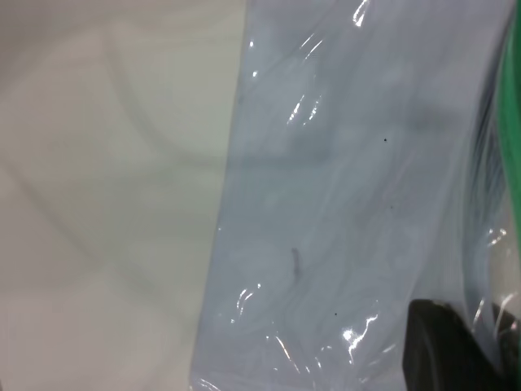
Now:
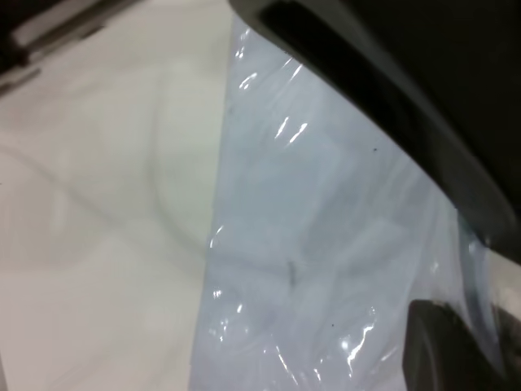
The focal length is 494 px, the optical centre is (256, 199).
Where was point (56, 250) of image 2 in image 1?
[59, 274]
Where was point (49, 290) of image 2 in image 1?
[51, 315]
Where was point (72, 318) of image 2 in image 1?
[76, 344]
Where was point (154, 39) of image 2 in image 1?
[158, 57]
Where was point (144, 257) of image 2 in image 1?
[150, 281]
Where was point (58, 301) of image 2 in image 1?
[61, 327]
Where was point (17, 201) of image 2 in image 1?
[18, 223]
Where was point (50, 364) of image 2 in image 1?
out of view
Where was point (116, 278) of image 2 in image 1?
[120, 303]
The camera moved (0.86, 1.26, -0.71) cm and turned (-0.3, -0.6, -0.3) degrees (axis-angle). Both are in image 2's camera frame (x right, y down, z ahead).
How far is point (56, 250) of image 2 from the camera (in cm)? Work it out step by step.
Match in image 1: (59, 274)
Lens distortion: small
Corrected for the turn = (59, 274) rotated by (0.3, 0.6, 0.3) degrees = (65, 270)
Parallax in y = 270 - 250 = 20 px
Pixels from centre = 270 - 199 = 71 px
Depth = (focal length · move down - pixels from centre · move ahead) / parallax = (494 · 1.26 - 71 · (-0.71)) / 20 = (622.44 - (-50.41)) / 20 = 672.85 / 20 = 33.6 cm
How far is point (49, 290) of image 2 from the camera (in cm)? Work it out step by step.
Match in image 1: (51, 315)
Lens distortion: small
Corrected for the turn = (51, 315) rotated by (0.3, 0.6, 0.3) degrees = (57, 311)
Parallax in y = 311 - 290 = 21 px
Pixels from centre = 311 - 199 = 112 px
Depth = (focal length · move down - pixels from centre · move ahead) / parallax = (494 · 1.26 - 112 · (-0.71)) / 21 = (622.44 - (-79.52)) / 21 = 701.96 / 21 = 33.4 cm
